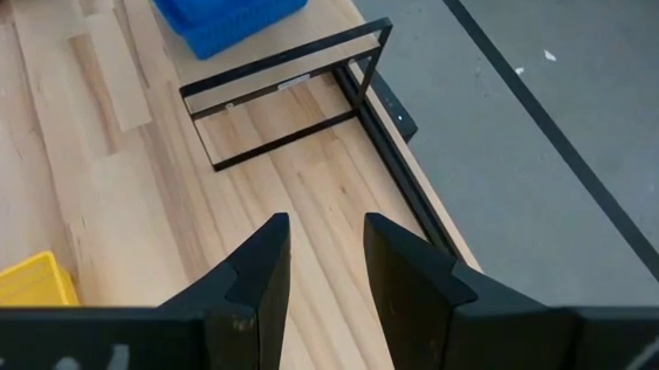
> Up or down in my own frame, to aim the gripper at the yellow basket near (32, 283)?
Down.
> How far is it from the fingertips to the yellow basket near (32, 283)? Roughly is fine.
About 43 centimeters.
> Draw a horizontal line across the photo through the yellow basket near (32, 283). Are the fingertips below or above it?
Above.
